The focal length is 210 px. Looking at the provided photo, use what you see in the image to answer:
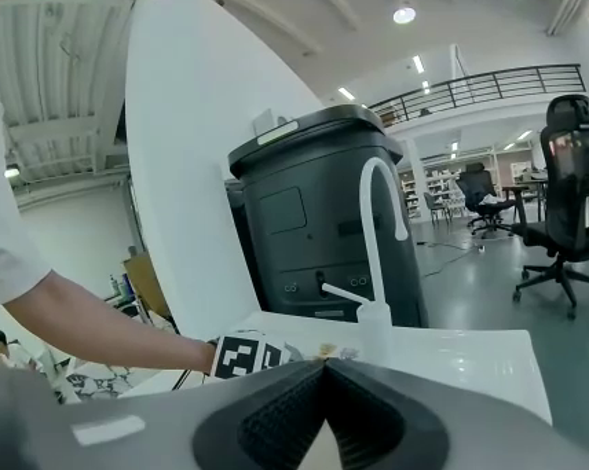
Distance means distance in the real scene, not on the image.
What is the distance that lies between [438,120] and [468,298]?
4.578 meters

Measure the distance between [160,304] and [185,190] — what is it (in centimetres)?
113.2

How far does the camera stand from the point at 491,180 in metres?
2.214

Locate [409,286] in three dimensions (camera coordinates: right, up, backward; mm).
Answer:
(334, -148, -538)

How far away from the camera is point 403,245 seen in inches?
21.13

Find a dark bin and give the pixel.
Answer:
[318, 221]

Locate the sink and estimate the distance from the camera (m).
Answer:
(375, 329), 0.288 m

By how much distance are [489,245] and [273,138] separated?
265.2 centimetres

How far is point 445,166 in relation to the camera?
170.19 inches

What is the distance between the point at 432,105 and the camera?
156.77 inches

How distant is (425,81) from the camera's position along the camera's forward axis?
3.890m

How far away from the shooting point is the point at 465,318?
938mm

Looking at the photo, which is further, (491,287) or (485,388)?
(491,287)

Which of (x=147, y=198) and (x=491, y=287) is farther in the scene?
(x=491, y=287)

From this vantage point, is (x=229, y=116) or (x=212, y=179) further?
(x=229, y=116)

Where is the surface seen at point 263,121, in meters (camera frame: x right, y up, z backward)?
(-0.315, 1.083, -1.912)

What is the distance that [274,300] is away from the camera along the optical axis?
2.366 ft

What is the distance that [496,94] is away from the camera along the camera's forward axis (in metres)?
2.901

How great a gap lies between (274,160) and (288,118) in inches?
66.20
